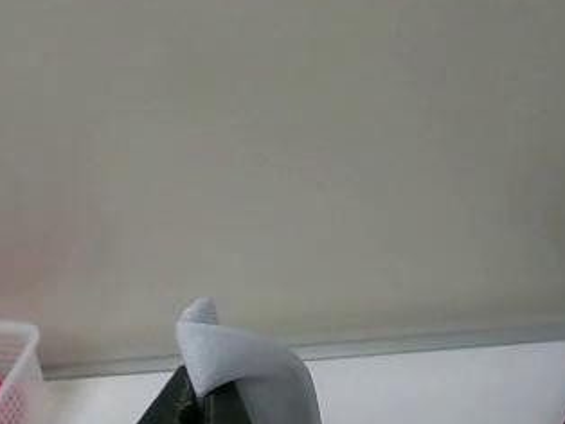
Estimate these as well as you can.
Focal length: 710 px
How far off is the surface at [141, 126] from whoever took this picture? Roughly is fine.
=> 73 centimeters.
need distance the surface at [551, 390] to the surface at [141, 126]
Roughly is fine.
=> 51 centimeters.
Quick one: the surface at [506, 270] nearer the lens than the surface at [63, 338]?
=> Yes.
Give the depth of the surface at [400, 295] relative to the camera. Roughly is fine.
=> 83 centimeters.
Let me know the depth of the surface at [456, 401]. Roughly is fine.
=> 77 centimeters.
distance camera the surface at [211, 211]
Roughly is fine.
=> 79 centimeters.
